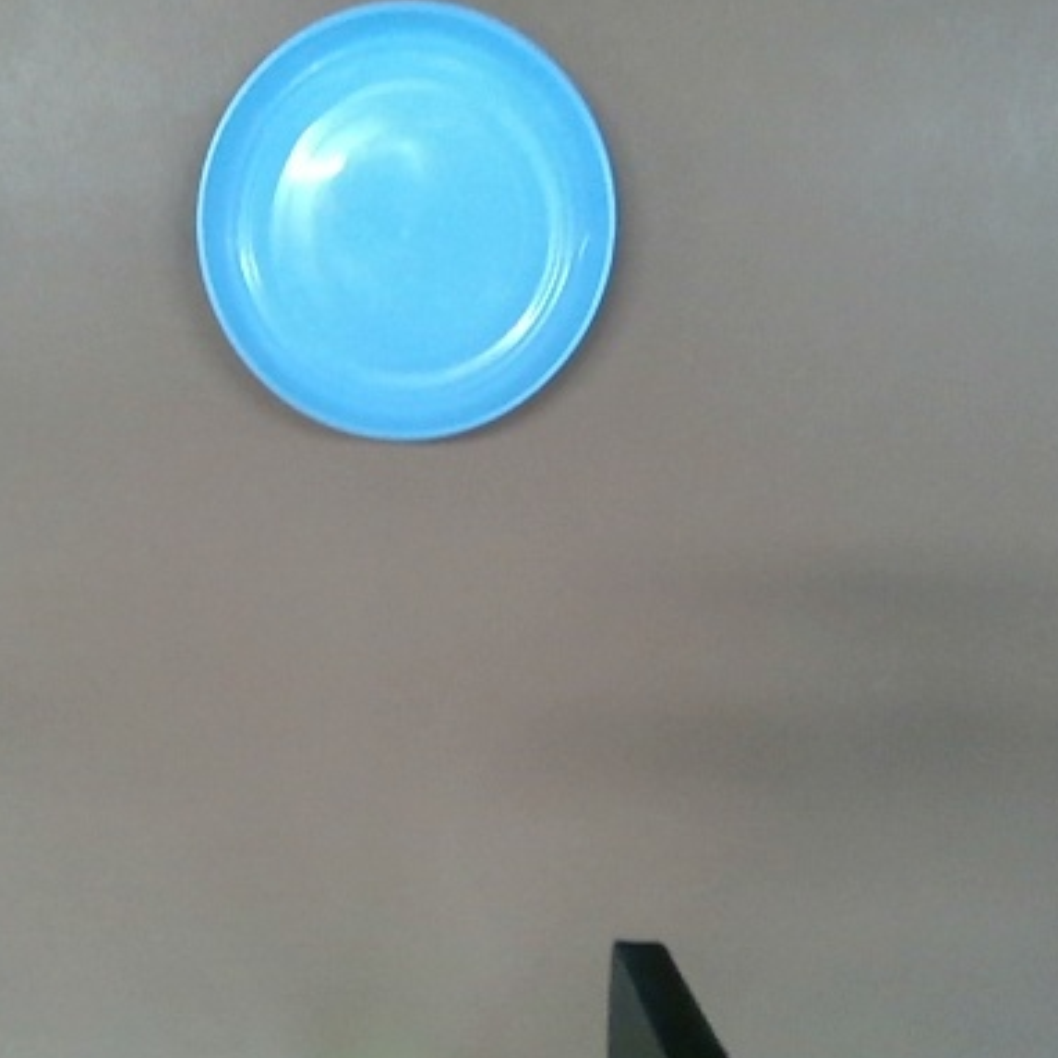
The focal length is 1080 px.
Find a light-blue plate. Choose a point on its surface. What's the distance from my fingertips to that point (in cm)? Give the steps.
Where the fingertips would meet: at (304, 965), depth ≈ 16.4 cm
Light-blue plate: at (408, 181), depth ≈ 51.8 cm
Ahead = object depth − fingertip depth = 51.8 − 16.4 = 35.4 cm
Right of the fingertips ≈ 2.7 cm
Down from the fingertips ≈ -25.0 cm
Straight-line distance = √(ahead² + right² + down²) = √(35.4² + 2.7² + (-25.0)²) = 43.4 cm
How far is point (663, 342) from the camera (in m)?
0.535
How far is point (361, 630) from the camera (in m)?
0.587
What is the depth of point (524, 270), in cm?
52.1
